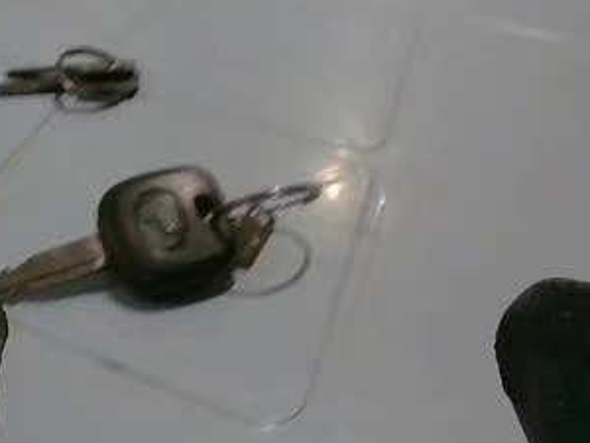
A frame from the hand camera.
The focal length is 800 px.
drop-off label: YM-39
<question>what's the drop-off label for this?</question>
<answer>YM-39</answer>
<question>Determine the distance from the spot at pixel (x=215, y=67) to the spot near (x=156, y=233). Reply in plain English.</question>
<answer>Approximately 5.1 in.</answer>
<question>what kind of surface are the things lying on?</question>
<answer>on a shiny white surface</answer>
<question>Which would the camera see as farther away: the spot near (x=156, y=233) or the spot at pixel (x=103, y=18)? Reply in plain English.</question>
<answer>Looks like the spot at pixel (x=103, y=18).</answer>
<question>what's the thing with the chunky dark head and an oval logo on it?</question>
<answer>it looks like a car key.</answer>
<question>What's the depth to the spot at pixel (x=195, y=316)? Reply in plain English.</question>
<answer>7.9 in or so.</answer>
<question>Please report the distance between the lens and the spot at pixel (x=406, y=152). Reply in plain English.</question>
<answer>The spot at pixel (x=406, y=152) sits about 10.7 in away.</answer>
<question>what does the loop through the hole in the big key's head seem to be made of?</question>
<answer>it looks like thin metal wire.</answer>
